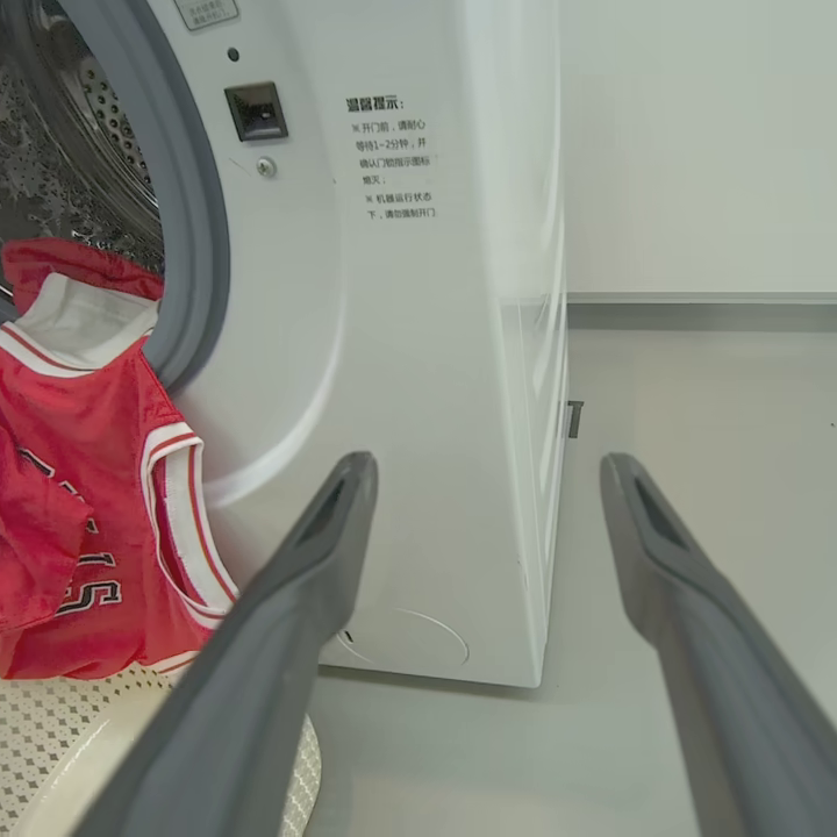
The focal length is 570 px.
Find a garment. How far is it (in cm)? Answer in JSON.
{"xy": [97, 579], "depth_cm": 42.1}
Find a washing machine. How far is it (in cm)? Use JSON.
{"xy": [293, 147], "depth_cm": 23.7}
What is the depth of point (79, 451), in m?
0.370
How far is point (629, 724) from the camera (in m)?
0.469
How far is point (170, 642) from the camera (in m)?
0.451
